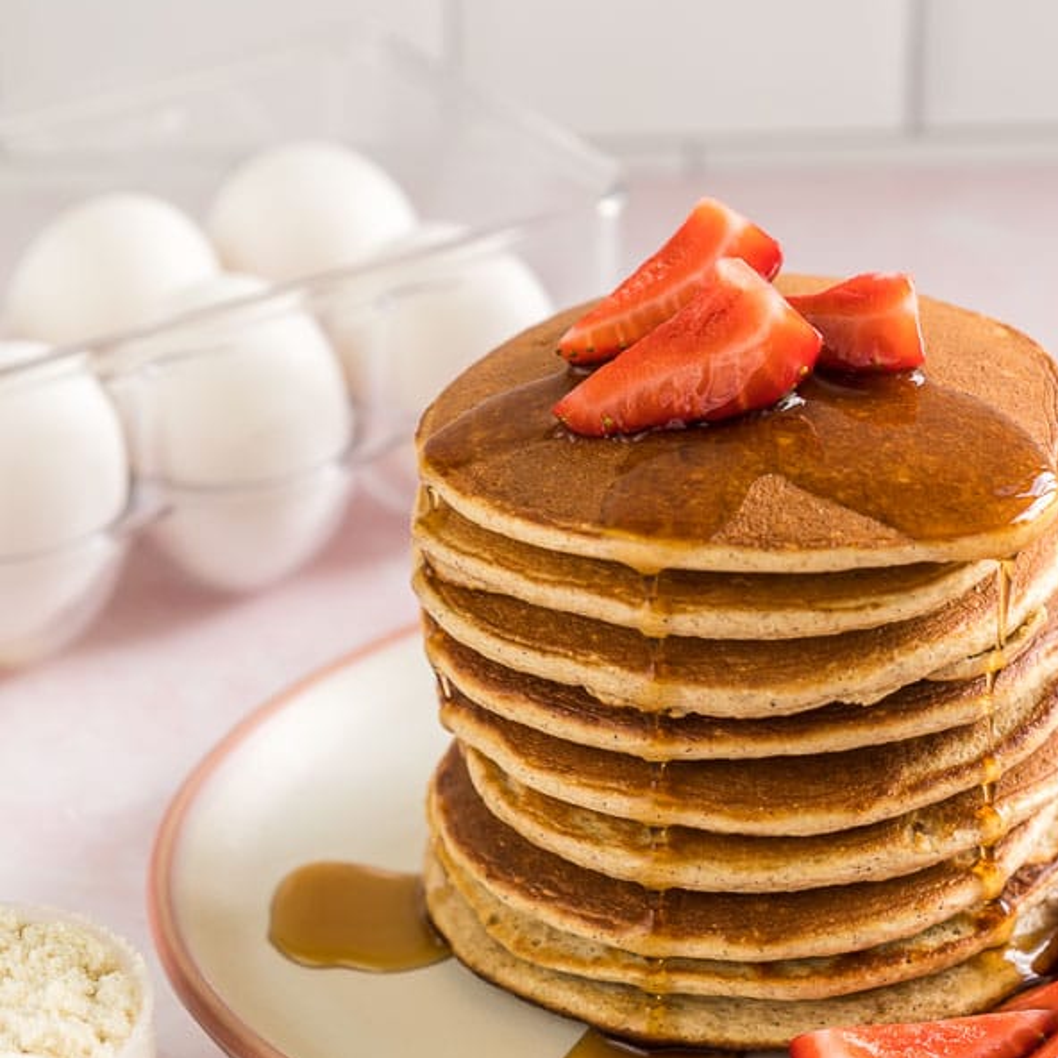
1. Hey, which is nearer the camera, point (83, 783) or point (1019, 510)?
Point (1019, 510).
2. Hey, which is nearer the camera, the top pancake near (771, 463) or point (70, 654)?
The top pancake near (771, 463).
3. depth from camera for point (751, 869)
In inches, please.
24.1 in.
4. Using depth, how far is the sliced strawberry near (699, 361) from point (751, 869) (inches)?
3.3 in.
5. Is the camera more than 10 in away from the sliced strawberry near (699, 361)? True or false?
True.
